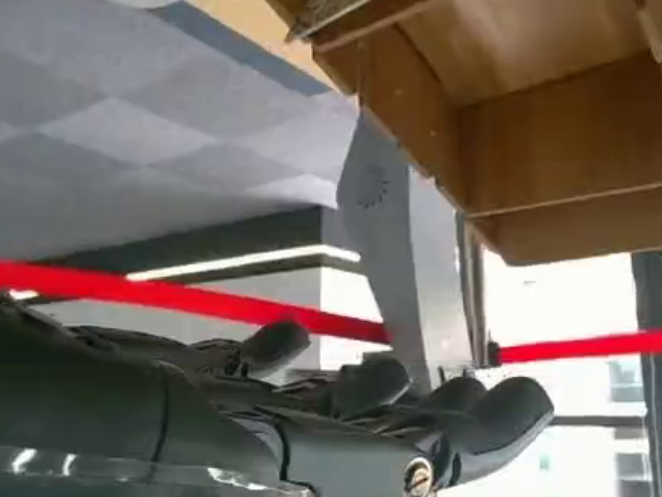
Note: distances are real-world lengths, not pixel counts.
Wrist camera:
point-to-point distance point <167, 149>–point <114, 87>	0.51 meters.
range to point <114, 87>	2.10 meters.
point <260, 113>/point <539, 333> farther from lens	Point <539, 333>.
